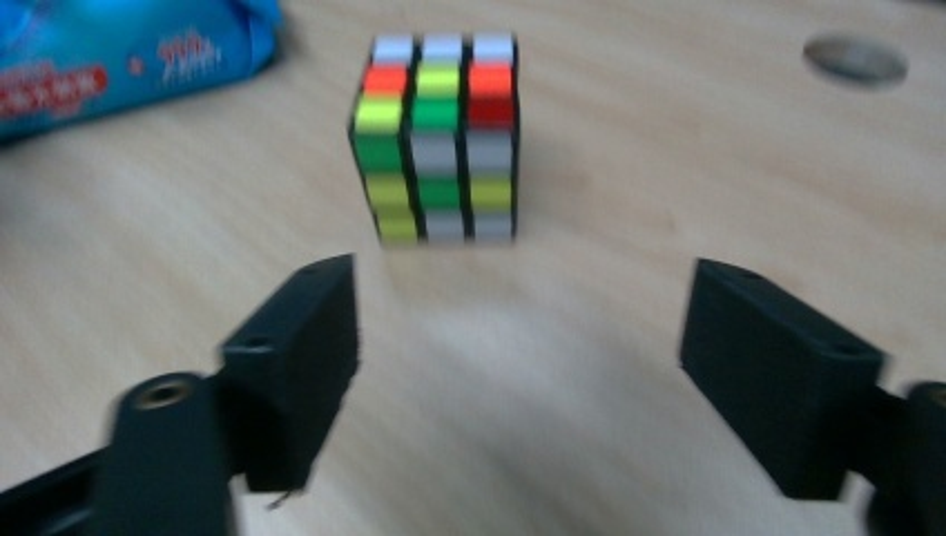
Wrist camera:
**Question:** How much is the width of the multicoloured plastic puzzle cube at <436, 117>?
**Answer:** 5 cm

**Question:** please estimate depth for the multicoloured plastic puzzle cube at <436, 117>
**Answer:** 15 cm

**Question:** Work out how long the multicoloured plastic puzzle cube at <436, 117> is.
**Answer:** 8 cm

